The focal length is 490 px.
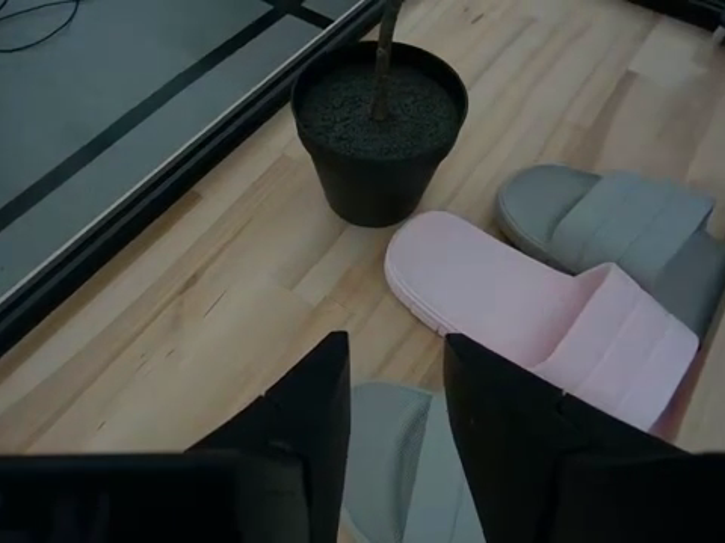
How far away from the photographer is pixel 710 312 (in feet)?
1.114

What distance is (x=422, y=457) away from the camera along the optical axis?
265 millimetres

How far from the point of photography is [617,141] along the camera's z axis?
46.3cm

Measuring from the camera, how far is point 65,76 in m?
1.812

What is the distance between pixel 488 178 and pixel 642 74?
23.6 cm

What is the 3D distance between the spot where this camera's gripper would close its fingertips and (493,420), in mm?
33

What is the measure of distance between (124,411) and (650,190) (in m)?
0.401

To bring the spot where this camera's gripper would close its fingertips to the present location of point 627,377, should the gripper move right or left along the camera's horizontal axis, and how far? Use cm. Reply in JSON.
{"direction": "right", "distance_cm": 14.9}

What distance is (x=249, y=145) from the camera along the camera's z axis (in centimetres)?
44.6

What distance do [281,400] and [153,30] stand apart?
229.2 centimetres

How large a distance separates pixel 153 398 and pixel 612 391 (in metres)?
0.293

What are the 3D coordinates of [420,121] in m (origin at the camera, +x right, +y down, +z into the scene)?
(0.041, -0.106, 0.346)

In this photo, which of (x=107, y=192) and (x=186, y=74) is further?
(x=186, y=74)

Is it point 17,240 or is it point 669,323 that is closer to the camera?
point 669,323

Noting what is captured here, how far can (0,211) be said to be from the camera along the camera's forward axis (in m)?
1.486

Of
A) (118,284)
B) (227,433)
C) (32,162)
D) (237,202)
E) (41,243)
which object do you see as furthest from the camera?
(32,162)

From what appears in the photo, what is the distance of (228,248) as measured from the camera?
0.391 m

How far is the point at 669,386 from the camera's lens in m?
0.295

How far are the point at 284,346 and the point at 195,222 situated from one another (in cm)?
13.5

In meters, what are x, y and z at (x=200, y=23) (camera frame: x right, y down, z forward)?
(-0.670, -1.023, 1.999)

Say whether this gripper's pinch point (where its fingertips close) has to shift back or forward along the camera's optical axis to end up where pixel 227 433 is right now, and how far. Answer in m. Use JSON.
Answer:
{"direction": "back", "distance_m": 0.047}

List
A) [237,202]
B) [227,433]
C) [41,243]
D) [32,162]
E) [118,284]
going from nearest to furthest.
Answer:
[227,433]
[118,284]
[237,202]
[41,243]
[32,162]

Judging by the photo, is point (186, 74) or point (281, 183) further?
point (186, 74)

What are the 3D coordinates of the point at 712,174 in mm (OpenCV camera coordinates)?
(317, -88, 445)

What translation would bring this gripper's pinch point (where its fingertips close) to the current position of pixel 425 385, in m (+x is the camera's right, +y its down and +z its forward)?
(0.035, 0.059, 0.229)

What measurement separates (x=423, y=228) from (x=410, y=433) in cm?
15.0

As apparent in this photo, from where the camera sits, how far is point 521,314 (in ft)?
1.097
